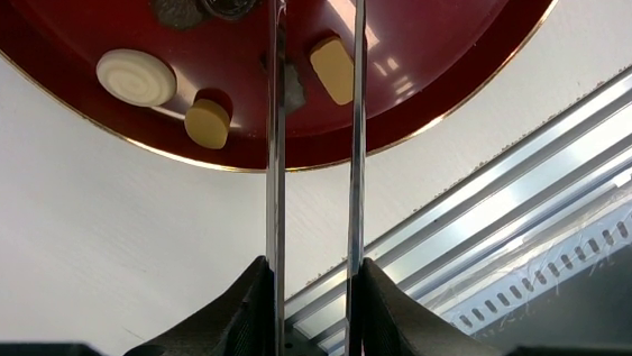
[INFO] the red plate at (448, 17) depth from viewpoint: 23.0 centimetres
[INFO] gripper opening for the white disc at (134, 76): 2.6 centimetres
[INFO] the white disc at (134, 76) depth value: 21.9 centimetres
